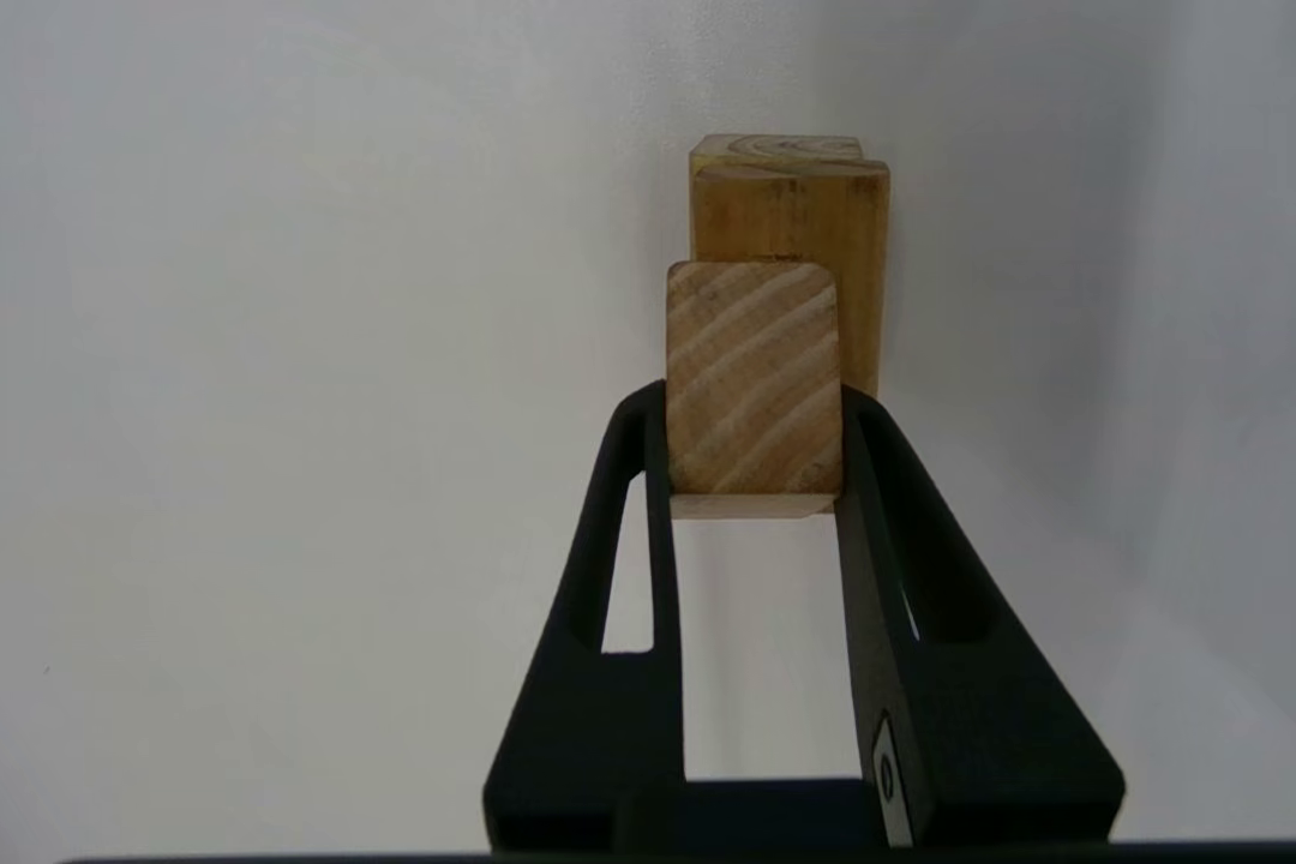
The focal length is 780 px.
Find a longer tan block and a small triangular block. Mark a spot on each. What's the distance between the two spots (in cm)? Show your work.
Longer tan block: pixel (789, 239), depth ≈ 11.1 cm
Small triangular block: pixel (754, 377), depth ≈ 10.7 cm
Difference in the image plane ≈ 2.1 cm
Depth difference = 11.1 − 10.7 = 0.4 cm
Total distance = √(difference in the image plane² + depth difference²) = √(2.1² + 0.4²) = 2.1 cm
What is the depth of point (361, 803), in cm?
27.9
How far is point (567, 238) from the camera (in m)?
0.17
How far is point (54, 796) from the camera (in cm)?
30.7
